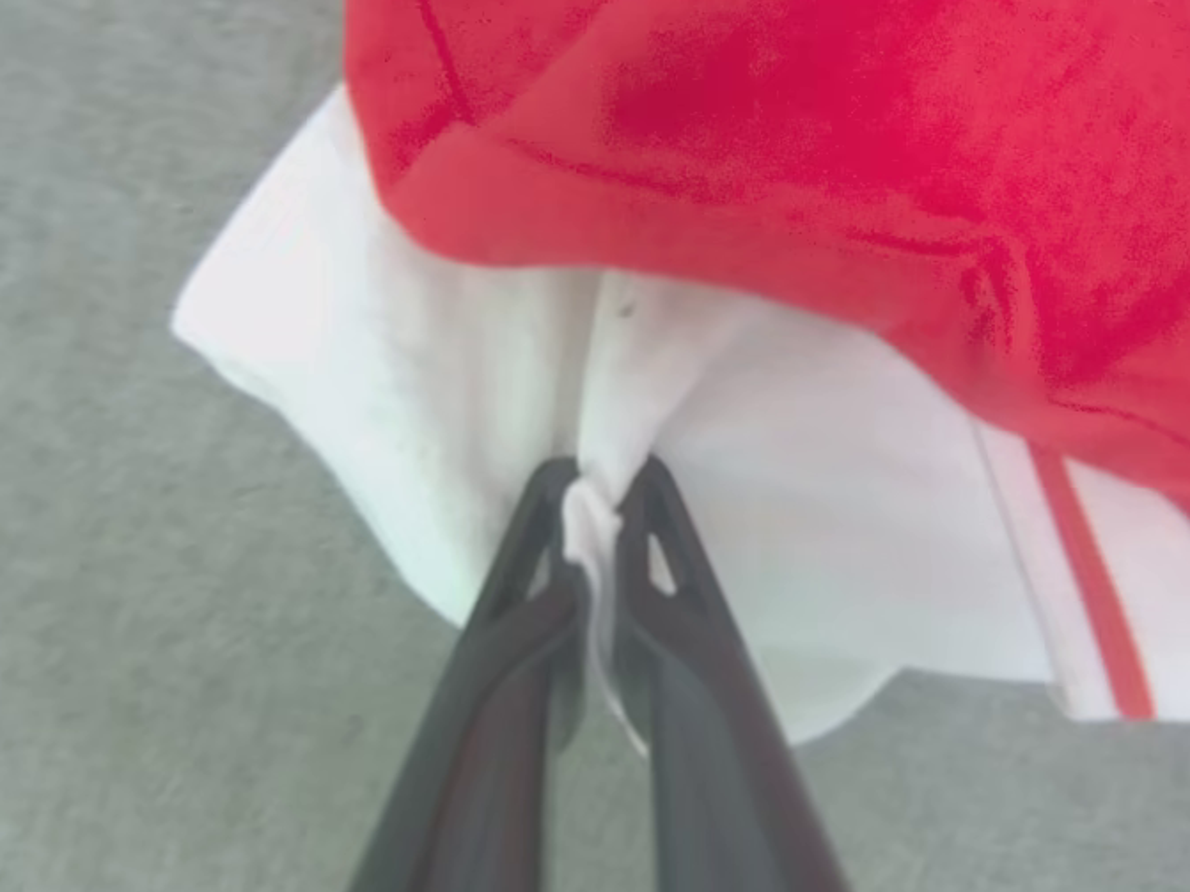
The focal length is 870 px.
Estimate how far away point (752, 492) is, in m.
0.120
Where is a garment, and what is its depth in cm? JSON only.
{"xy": [454, 371], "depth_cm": 11.4}
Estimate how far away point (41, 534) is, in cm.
12.6
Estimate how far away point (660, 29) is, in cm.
11.2
